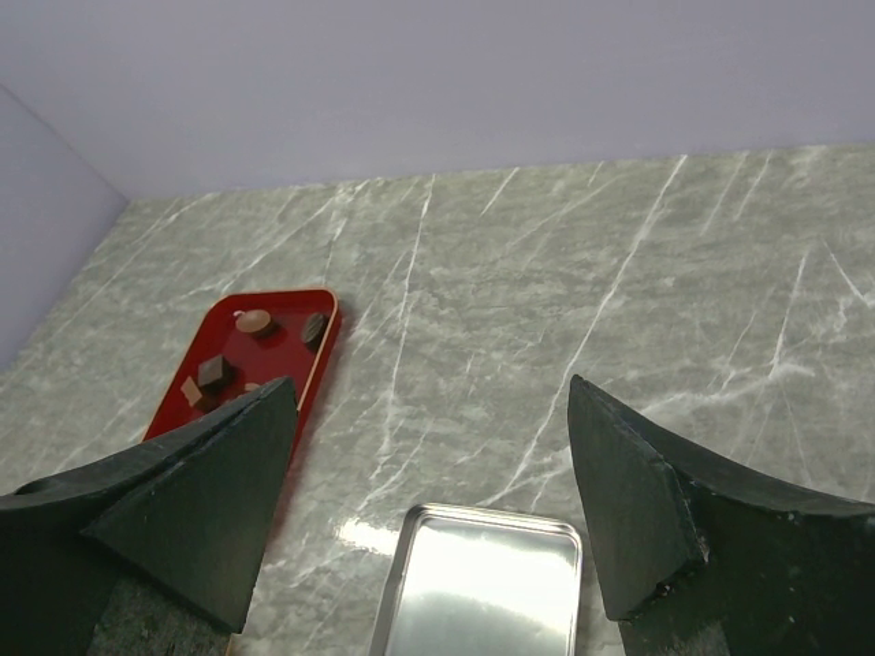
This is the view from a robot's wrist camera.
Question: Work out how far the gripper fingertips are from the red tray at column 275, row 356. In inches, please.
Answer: 15.3

